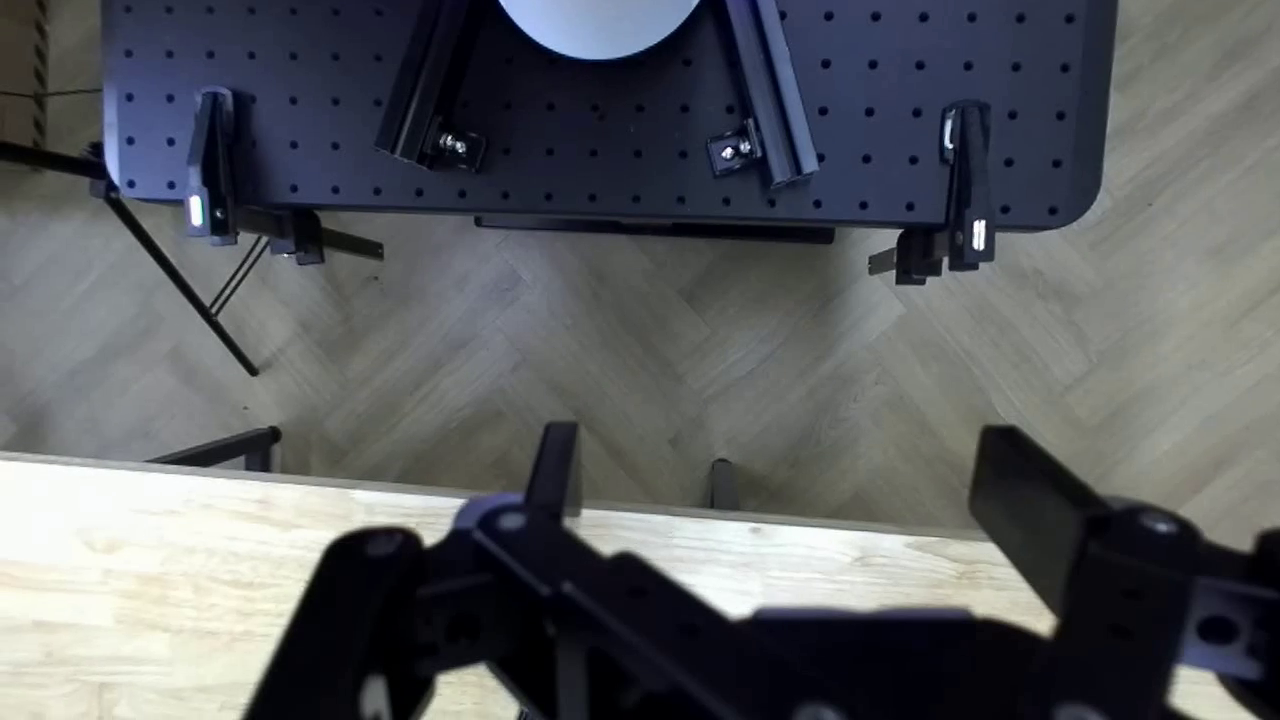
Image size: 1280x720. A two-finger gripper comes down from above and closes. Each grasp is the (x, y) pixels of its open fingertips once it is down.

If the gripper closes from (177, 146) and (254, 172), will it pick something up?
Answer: Yes

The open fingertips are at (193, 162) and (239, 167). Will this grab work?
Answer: Yes

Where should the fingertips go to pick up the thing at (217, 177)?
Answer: [[181, 164], [252, 165]]

